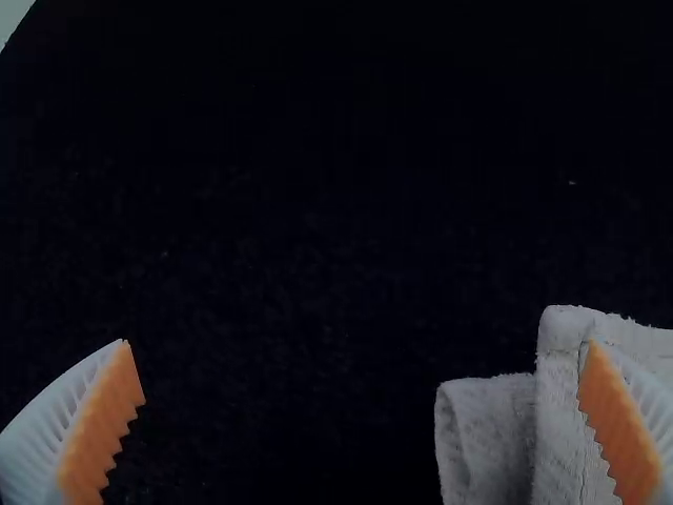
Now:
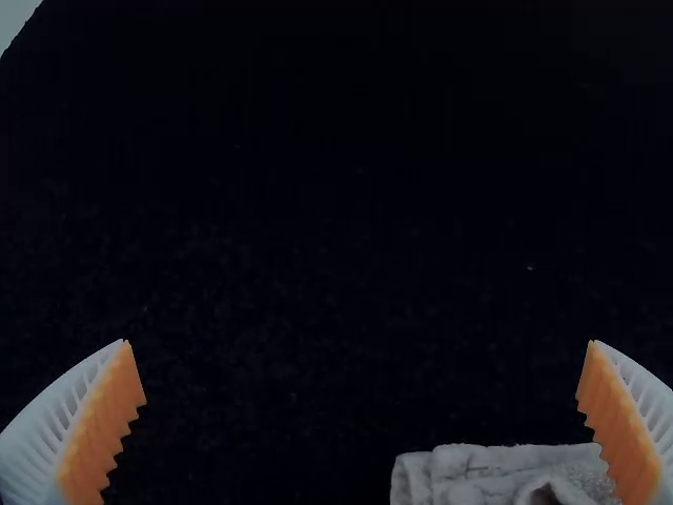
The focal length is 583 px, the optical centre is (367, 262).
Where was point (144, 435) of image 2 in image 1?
[165, 385]
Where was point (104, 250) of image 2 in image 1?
[119, 200]
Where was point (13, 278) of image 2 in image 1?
[25, 240]
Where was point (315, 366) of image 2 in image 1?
[351, 296]
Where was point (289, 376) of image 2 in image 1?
[322, 308]
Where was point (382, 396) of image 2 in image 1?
[426, 323]
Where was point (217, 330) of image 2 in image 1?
[241, 267]
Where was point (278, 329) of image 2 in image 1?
[307, 261]
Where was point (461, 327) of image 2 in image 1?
[506, 246]
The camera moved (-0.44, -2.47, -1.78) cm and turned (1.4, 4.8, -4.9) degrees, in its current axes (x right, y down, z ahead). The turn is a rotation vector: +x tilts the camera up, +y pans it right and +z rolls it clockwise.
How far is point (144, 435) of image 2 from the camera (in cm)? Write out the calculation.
Same point in image 1: (165, 385)
Lens distortion: too large to triangulate
Estimated depth ≈ 19.3 cm
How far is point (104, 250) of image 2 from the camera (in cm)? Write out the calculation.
Same point in image 1: (119, 200)
Lens distortion: too large to triangulate
Estimated depth ≈ 22.9 cm
